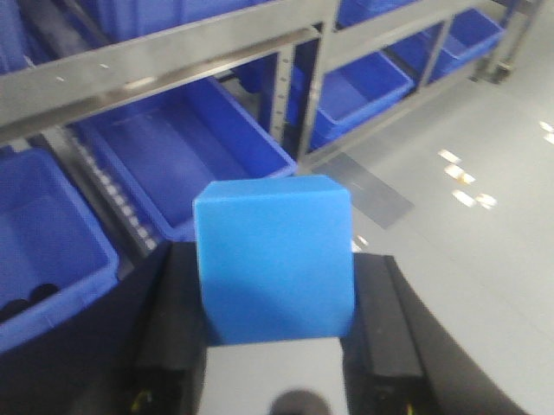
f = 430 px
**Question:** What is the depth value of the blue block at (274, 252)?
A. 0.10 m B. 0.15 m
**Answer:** A

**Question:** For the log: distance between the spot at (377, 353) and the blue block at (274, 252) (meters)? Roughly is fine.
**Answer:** 0.03 m

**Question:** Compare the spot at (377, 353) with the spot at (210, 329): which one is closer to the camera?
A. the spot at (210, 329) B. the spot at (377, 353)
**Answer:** B

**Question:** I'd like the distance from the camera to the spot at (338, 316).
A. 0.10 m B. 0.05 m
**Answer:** A

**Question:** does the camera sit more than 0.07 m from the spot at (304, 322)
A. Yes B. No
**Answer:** A

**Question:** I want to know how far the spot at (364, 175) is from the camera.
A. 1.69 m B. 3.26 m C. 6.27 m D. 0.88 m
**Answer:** A

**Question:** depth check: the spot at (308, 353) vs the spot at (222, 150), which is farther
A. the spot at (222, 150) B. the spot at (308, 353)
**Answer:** B

